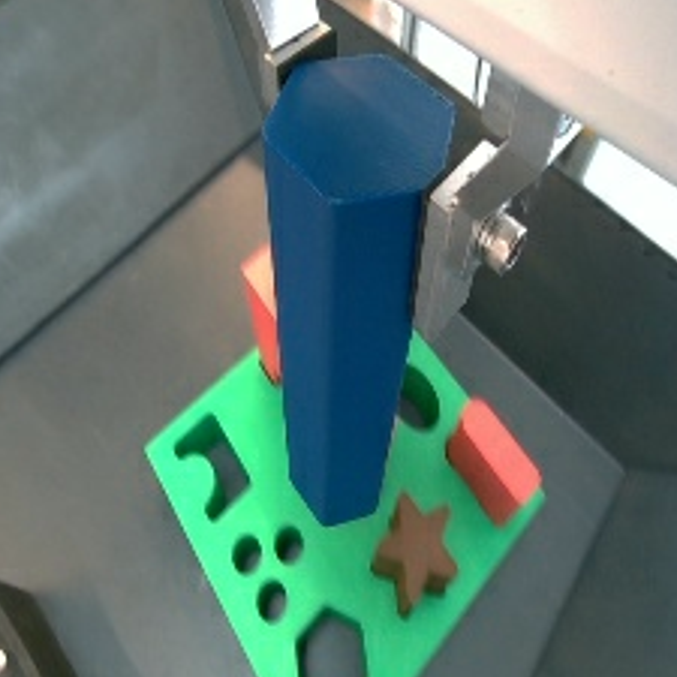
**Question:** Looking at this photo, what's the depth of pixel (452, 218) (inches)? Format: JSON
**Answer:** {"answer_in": 4.0}

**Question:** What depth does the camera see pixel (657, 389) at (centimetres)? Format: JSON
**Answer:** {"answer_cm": 36.9}

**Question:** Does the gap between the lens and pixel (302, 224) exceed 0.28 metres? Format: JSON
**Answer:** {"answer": false}

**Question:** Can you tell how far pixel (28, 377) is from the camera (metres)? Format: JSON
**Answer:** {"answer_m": 0.459}

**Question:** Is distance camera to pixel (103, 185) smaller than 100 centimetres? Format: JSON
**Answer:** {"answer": true}

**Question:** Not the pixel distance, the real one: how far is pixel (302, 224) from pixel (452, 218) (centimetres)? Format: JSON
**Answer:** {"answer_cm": 3.8}

